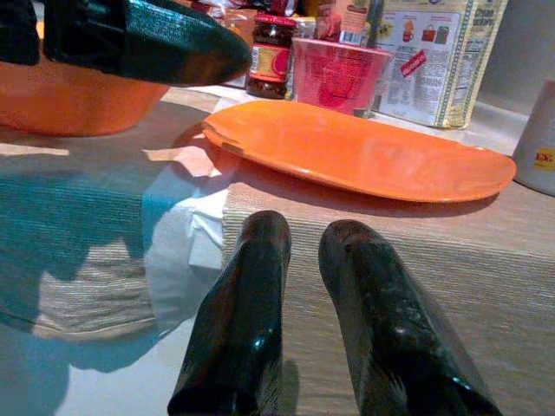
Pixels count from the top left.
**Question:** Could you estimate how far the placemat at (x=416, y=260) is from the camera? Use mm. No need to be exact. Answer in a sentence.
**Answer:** The distance from the camera to the placemat at (x=416, y=260) is 176 mm.

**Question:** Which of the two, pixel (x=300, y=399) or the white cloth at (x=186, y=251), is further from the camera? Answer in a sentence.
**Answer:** Depth comparison of pixel (x=300, y=399) and the white cloth at (x=186, y=251): the farther is pixel (x=300, y=399).

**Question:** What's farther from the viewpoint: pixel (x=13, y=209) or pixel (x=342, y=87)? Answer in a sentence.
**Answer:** Comparing pixel (x=13, y=209) with pixel (x=342, y=87), the object at greater depth is pixel (x=342, y=87).

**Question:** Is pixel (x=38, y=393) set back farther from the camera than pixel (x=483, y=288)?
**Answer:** Yes

